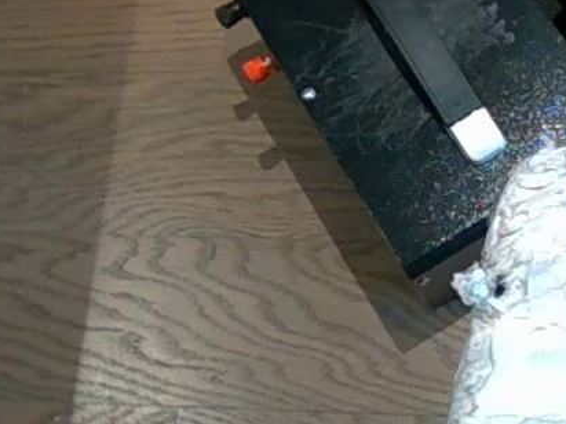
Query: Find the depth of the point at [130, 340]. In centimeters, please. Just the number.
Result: 72.3
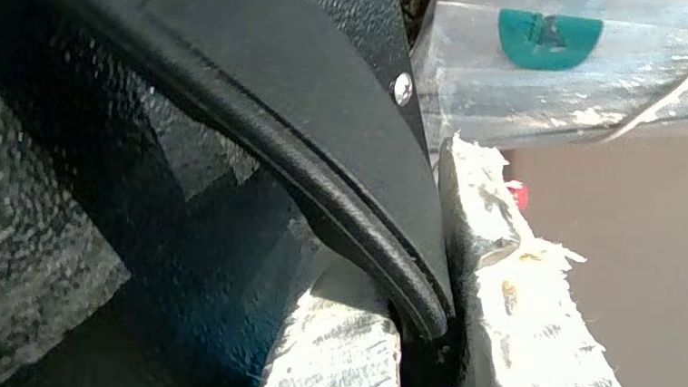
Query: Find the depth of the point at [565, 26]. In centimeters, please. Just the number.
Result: 52.0
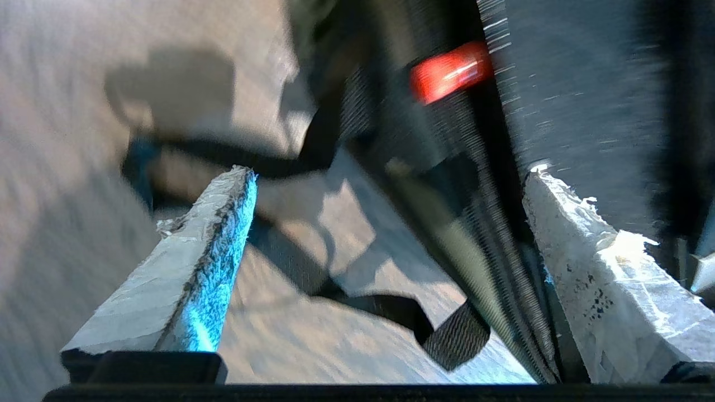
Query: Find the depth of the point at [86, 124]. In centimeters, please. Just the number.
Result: 23.6
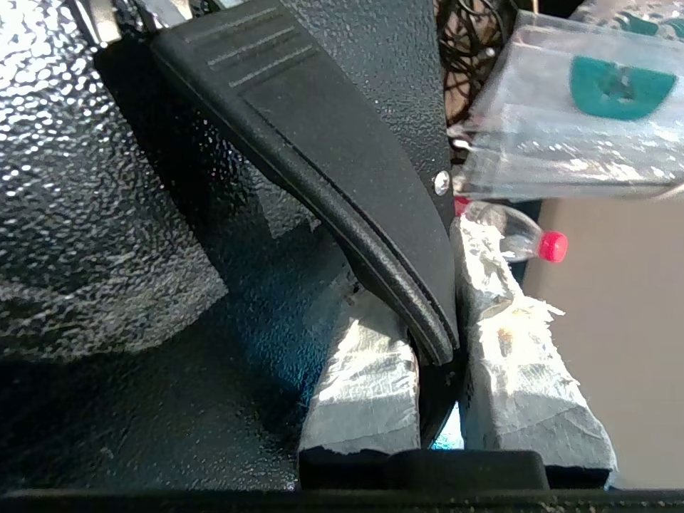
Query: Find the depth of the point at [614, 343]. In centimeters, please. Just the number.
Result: 53.4
